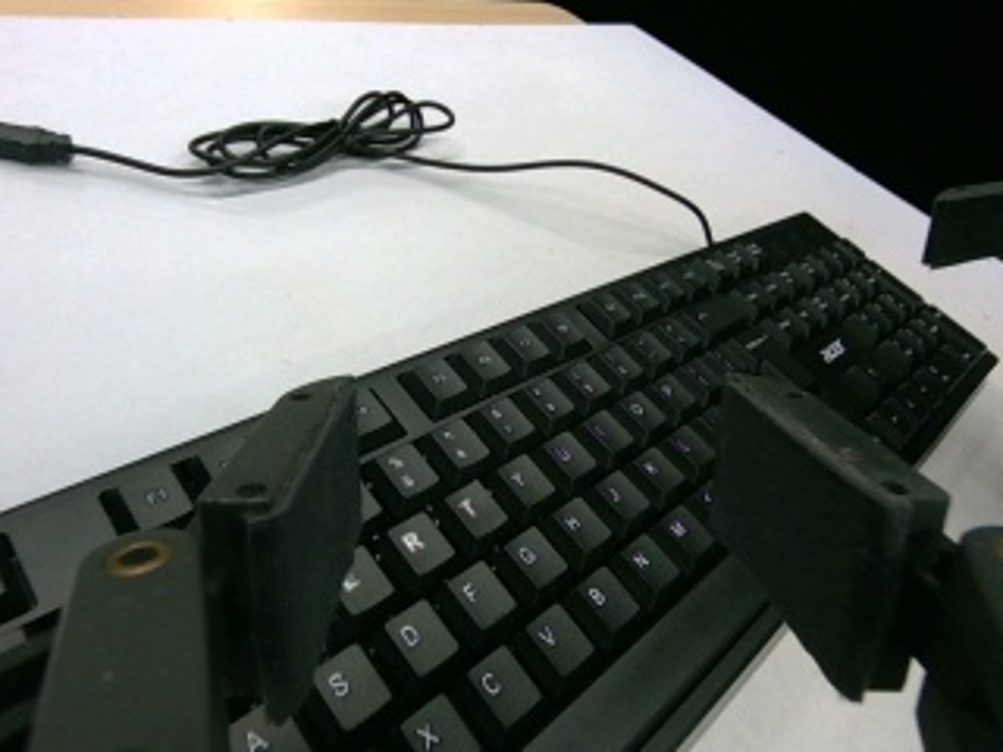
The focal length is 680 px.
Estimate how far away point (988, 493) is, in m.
0.290
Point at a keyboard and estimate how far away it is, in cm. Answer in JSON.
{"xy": [556, 621], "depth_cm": 16.8}
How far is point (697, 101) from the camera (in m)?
0.527
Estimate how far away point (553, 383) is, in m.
0.226
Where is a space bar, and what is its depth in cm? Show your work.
Pixel: (615, 712)
Edge pixels: (630, 652), (676, 699)
Apparent size = √((676 − 630)² + (699 − 652)²) = 66 px
Physical size ≈ 1.5 cm
Distance = focal length × physical size / apparent size = 680 × 1.5 / 66 = 15.5 cm
